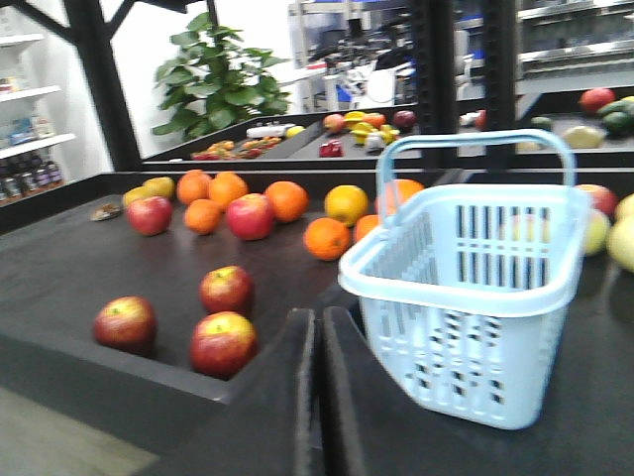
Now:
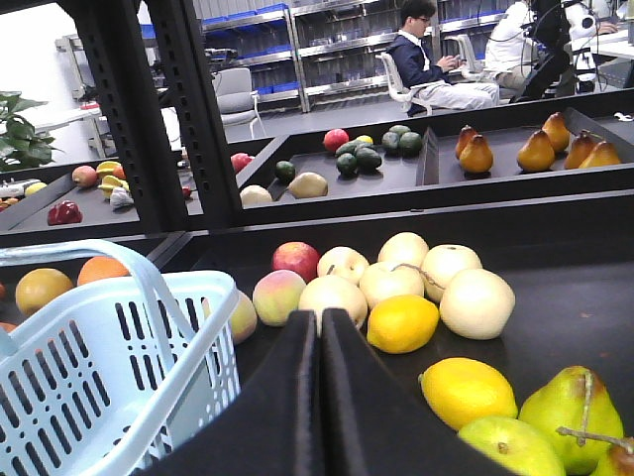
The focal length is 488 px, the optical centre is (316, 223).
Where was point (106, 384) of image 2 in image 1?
[439, 269]
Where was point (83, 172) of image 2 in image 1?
[333, 119]
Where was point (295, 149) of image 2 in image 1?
[544, 108]
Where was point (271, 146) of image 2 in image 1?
[524, 102]
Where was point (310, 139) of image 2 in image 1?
[563, 98]
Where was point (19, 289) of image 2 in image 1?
[328, 199]
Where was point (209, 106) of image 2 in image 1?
[508, 50]
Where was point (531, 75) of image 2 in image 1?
out of view
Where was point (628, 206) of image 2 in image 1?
out of view
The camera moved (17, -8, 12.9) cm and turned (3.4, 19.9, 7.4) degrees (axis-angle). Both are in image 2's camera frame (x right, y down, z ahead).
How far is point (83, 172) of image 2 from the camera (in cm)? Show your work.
In image 1: (333, 119)
Lens distortion: small
Corrected for the turn = (333, 119) rotated by (-3.4, -19.9, -7.4) degrees = (147, 154)
Shift in x = 147 - 83 = 64 px
Pixels from centre = 147 - 316 = -169 px
Depth = (focal length × move right - pixels from centre × move ahead) / shift = (488 × 17 - (-169) × 12.9) / 64 = (8296 - (-2180.1)) / 64 = 10476.1 / 64 = 163.7 cm
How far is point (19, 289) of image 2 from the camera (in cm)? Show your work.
In image 1: (328, 199)
Lens distortion: small
Corrected for the turn = (328, 199) rotated by (-3.4, -19.9, -7.4) degrees = (152, 238)
Shift in x = 152 - 19 = 133 px
Pixels from centre = 152 - 316 = -164 px
Depth = (focal length × move right - pixels from centre × move ahead) / shift = (488 × 17 - (-164) × 12.9) / 133 = (8296 - (-2115.6)) / 133 = 10411.6 / 133 = 78.3 cm
